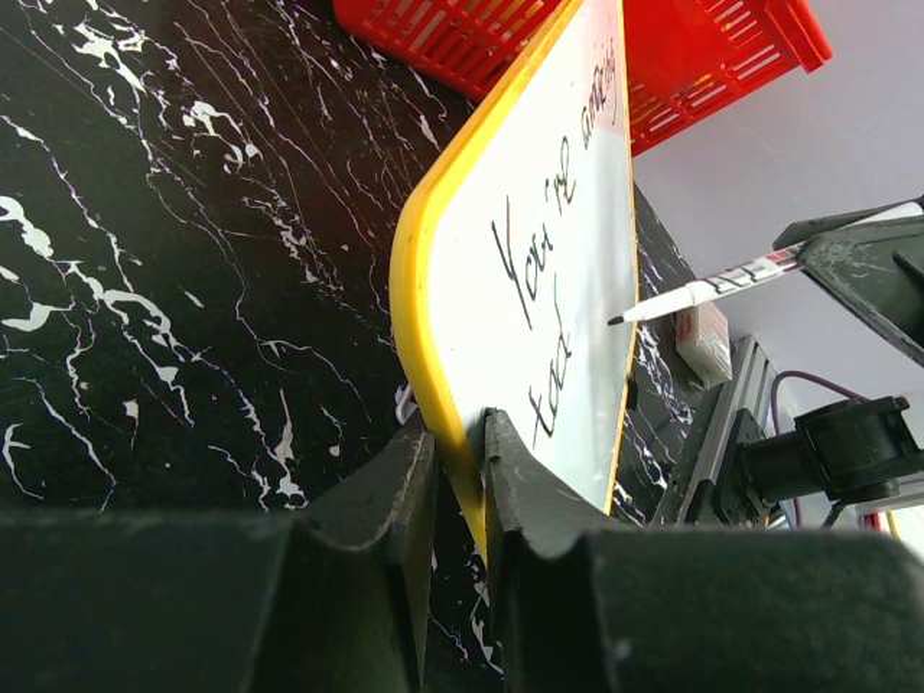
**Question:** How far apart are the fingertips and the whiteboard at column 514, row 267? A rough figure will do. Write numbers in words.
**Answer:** five centimetres

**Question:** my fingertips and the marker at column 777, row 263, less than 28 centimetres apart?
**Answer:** yes

